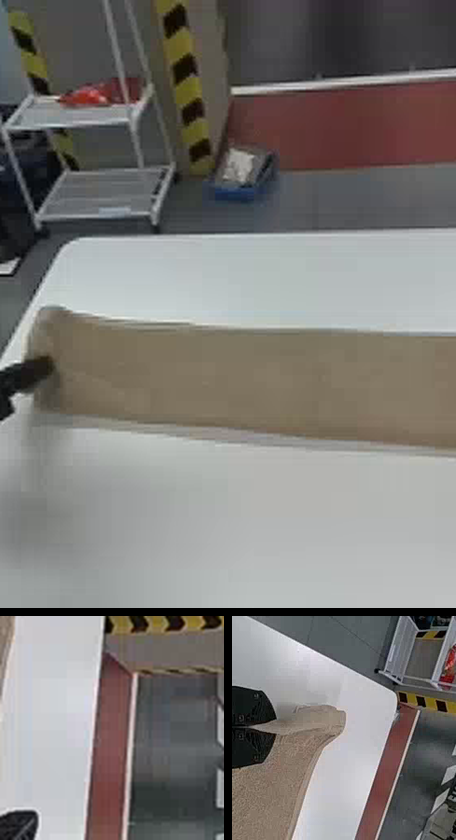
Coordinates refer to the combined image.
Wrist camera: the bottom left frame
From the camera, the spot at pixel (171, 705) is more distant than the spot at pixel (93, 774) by 152 centimetres.
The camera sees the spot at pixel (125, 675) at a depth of 317 centimetres.
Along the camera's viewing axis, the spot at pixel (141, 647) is 269 centimetres out.
